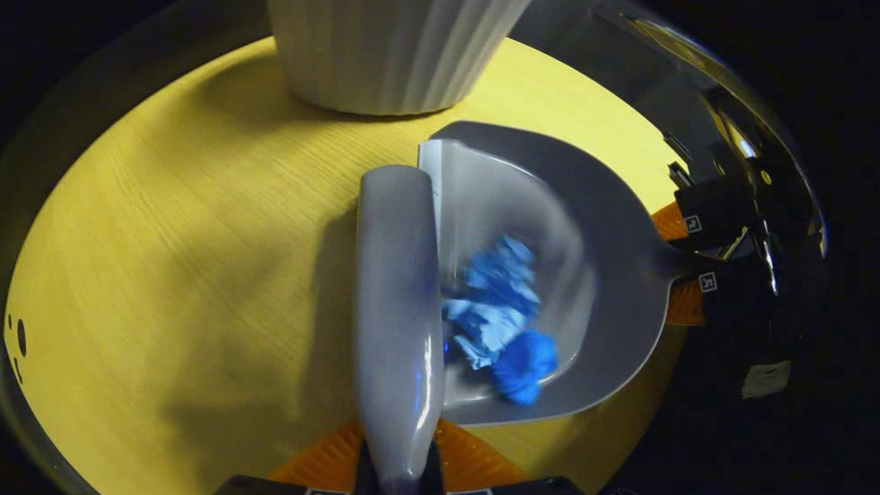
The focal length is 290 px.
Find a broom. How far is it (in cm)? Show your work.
Position in the image: (395, 304)
Edge pixels: (355, 388), (440, 385)
Apparent size = sqrt((440 - 355)^2 + (388 - 385)^2) = 85 px
Actual size ≈ 3.2 cm
Distance = focal length * actual size / apparent size = 290 * 3.2 / 85 = 10.9 cm
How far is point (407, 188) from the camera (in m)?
0.12
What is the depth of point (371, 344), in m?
0.10
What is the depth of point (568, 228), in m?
0.17
